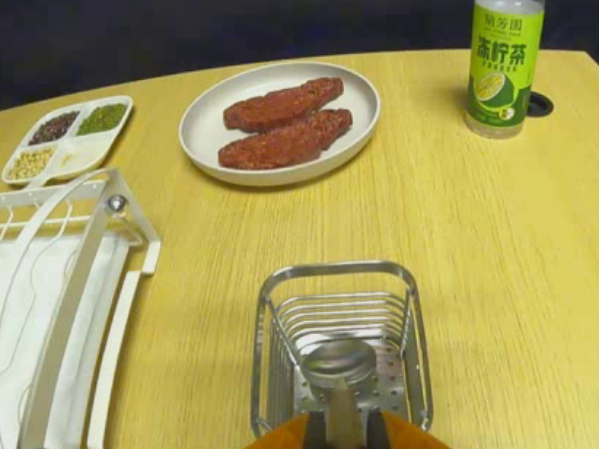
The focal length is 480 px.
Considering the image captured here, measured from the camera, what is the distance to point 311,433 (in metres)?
0.123

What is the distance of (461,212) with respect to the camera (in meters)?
0.380

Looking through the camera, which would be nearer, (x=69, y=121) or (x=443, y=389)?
(x=443, y=389)

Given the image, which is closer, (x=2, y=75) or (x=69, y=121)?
(x=69, y=121)

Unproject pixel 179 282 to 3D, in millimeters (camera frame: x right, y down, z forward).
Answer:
(-96, 52, 369)

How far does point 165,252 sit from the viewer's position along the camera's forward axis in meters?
0.394

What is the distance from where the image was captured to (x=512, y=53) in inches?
14.41

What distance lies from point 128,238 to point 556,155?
0.404 metres

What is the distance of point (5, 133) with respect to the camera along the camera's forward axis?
61.3 cm

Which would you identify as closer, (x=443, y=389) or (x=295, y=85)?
(x=443, y=389)

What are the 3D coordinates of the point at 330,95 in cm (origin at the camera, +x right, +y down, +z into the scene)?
(3.1, -16.2, 50.6)

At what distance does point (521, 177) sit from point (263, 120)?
26.4 centimetres

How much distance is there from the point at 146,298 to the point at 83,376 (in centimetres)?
9.0

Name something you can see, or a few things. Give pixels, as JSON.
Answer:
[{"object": "wire basket", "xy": [340, 330]}]

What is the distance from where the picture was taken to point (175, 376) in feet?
1.007

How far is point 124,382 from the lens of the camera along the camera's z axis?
0.308 m

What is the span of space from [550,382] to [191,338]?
0.247 metres

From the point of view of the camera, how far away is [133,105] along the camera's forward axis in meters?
0.594
